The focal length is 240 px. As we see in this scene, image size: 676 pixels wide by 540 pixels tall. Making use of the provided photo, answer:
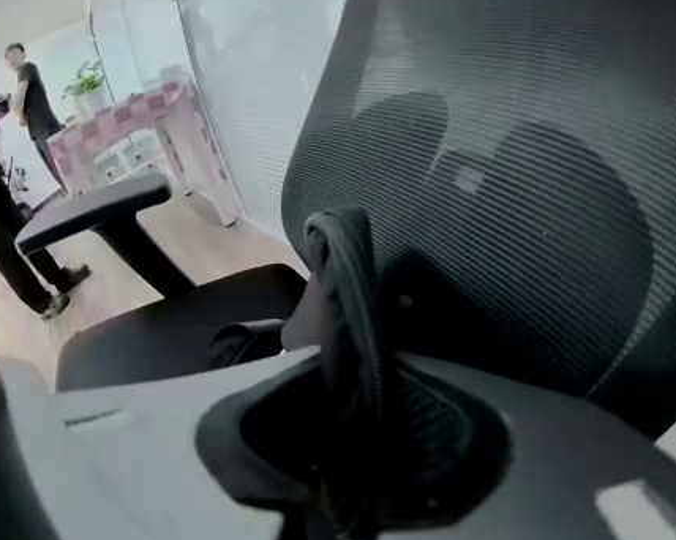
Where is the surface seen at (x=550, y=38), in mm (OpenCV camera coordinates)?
(139, -146, 74)

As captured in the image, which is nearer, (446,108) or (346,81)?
(446,108)

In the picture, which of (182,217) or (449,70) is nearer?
(449,70)

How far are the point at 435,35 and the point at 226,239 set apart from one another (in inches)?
48.69

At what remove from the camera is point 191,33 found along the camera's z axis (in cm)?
53.7

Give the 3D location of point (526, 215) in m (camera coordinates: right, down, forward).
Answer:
(0.119, -0.031, 0.121)

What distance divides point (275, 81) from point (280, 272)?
494 millimetres

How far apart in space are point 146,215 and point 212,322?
1742mm

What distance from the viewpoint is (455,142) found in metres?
0.152

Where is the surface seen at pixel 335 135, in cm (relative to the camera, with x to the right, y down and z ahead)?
(-0.5, -16.1, 25.7)

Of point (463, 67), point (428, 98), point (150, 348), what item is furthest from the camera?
point (150, 348)

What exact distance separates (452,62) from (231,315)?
0.431 m

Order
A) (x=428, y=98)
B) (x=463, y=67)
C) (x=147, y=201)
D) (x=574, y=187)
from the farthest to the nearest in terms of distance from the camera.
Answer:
1. (x=147, y=201)
2. (x=428, y=98)
3. (x=463, y=67)
4. (x=574, y=187)

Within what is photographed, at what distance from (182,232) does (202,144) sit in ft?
1.969

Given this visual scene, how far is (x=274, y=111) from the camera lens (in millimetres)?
576

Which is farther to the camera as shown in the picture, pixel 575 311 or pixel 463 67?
pixel 463 67

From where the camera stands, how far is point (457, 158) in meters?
0.153

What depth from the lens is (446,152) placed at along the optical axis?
159 millimetres

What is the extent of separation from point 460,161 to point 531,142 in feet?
0.173

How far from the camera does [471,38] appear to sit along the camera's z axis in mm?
116

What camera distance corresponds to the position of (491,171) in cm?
13.4

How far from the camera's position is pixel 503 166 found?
0.128 metres

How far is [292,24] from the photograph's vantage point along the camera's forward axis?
0.351 m
